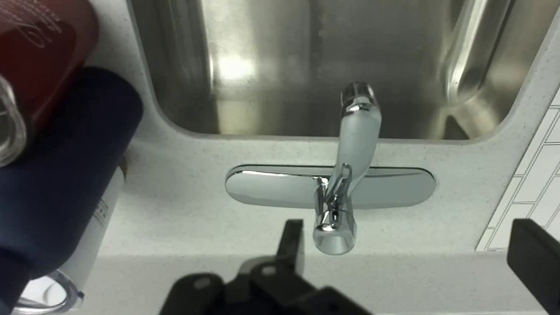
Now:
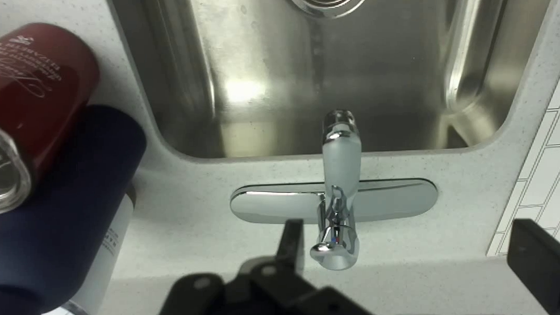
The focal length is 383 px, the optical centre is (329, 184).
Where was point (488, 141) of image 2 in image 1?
[490, 134]
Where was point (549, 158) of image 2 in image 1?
[546, 156]
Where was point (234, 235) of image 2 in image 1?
[226, 216]
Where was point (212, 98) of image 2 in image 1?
[211, 74]
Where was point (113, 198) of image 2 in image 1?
[108, 165]
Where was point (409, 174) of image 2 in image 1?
[409, 163]
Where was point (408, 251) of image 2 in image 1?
[399, 241]
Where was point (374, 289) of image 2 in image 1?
[364, 278]
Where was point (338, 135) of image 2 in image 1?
[358, 108]
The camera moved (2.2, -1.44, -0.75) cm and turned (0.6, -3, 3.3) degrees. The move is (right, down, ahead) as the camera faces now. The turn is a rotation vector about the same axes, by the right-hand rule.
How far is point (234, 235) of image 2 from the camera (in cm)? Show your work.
Match in image 1: (226, 216)
Lens distortion: small
Corrected for the turn = (226, 216) rotated by (-0.6, 3, -3.3) degrees = (249, 225)
Parallax in x = 249 - 234 = 15 px
Pixels from centre = 249 - 329 = -80 px
Depth = (focal length · move right - pixels from centre · move ahead) / parallax = (383 · 2.2 - (-80) · (-0.75)) / 15 = (842.6 - 60) / 15 = 782.6 / 15 = 52.2 cm
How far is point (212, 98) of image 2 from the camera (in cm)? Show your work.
Match in image 1: (211, 74)
Lens distortion: small
Corrected for the turn = (211, 74) rotated by (-0.6, 3, -3.3) degrees = (227, 86)
Parallax in x = 227 - 212 = 15 px
Pixels from centre = 227 - 329 = -102 px
Depth = (focal length · move right - pixels from centre · move ahead) / parallax = (383 · 2.2 - (-102) · (-0.75)) / 15 = (842.6 - 76.5) / 15 = 766.1 / 15 = 51.1 cm
